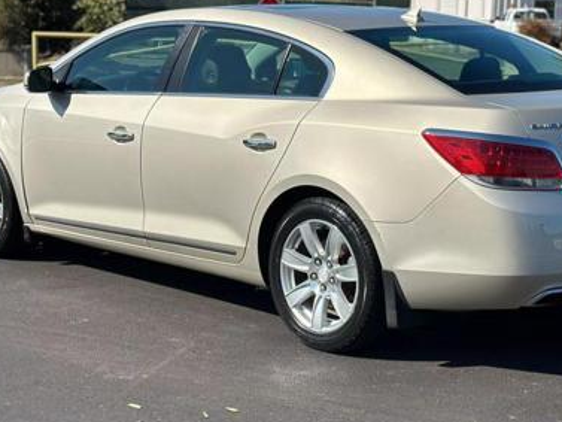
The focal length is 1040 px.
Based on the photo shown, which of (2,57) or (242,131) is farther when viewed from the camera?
(2,57)

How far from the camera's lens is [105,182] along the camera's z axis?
19.3 ft

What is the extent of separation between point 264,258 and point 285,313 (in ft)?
1.01

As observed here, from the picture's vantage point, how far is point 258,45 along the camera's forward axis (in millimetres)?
5385

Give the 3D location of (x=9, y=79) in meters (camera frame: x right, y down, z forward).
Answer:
(-6.52, -3.16, 25.42)

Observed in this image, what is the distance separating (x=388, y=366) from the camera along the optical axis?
4.86 metres

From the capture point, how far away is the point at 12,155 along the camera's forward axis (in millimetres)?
6460

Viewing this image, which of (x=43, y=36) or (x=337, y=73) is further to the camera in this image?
(x=43, y=36)

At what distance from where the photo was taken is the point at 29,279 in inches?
252

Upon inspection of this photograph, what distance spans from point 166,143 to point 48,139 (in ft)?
3.37

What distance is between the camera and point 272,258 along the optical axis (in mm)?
5102

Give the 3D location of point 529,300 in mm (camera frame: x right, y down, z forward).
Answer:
(1067, 384, 4437)

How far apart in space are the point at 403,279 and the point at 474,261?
0.35 meters

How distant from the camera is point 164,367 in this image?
16.0ft

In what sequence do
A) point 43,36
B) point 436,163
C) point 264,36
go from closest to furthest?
point 436,163, point 264,36, point 43,36

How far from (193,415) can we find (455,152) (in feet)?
5.06

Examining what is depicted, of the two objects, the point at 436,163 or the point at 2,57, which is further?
the point at 2,57

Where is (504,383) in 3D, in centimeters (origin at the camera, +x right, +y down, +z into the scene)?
(100, 77, 463)

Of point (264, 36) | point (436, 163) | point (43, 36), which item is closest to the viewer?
point (436, 163)

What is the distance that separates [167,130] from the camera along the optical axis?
18.1 ft

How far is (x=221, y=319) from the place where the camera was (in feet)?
18.4

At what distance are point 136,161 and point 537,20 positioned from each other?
1377 inches

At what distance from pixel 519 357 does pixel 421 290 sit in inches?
30.2
